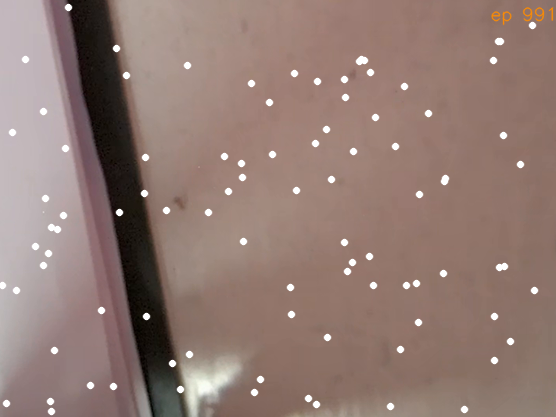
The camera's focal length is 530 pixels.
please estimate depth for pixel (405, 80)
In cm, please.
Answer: 7.5
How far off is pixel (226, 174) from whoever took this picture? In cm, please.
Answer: 8.2
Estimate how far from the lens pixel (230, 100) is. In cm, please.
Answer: 7.8
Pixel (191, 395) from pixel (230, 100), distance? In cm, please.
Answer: 5.0
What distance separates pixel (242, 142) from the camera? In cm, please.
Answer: 8.0
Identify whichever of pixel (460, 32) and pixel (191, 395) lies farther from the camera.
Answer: pixel (191, 395)
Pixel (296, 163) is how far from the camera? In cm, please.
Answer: 8.0
